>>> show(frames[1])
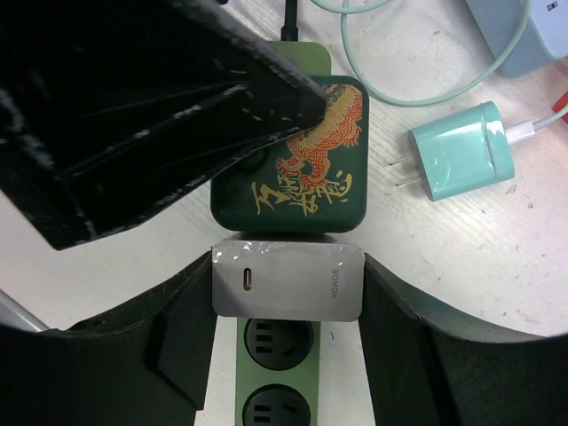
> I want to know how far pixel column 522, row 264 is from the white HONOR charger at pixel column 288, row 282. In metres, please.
0.166 metres
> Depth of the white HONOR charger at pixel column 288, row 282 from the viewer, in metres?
0.125 metres
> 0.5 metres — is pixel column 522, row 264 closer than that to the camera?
yes
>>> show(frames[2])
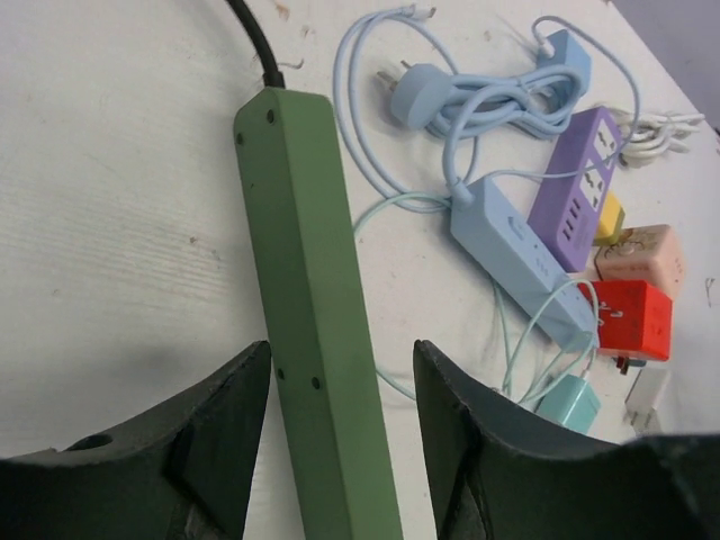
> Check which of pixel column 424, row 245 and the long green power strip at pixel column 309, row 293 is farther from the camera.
pixel column 424, row 245
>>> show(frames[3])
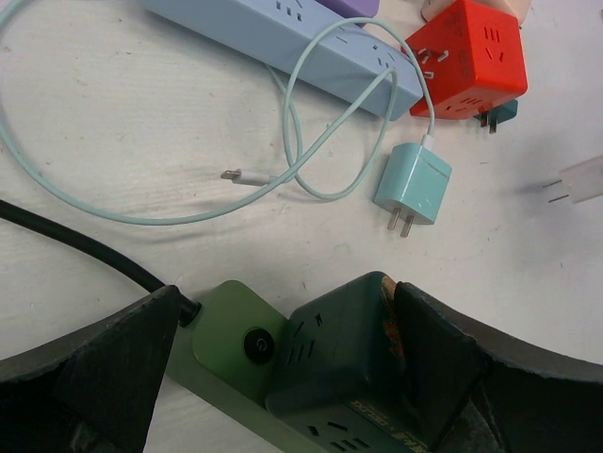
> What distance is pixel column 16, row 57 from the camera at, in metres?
0.166 metres
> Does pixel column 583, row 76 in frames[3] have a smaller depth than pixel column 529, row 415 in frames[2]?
no
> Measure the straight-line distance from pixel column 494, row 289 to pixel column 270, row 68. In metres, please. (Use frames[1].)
0.199 metres
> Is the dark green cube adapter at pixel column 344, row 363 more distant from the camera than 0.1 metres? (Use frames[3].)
yes
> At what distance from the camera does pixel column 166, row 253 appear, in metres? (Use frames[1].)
0.230 metres
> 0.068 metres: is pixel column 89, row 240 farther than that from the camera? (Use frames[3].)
yes
